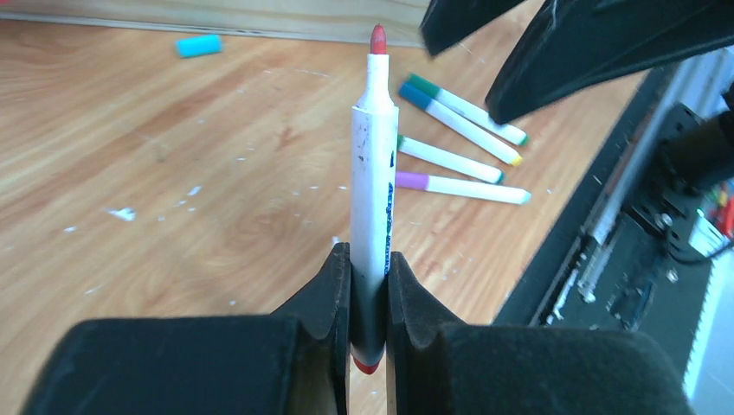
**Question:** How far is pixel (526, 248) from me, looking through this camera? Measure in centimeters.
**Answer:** 30.2 cm

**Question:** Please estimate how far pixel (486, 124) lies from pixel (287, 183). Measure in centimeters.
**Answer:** 18.5 cm

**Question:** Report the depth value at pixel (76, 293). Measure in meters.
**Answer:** 0.204 m

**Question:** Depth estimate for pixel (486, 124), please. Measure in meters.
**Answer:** 0.334 m

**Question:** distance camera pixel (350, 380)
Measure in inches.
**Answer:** 2.6 in

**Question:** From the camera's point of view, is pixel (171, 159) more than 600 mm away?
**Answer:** No

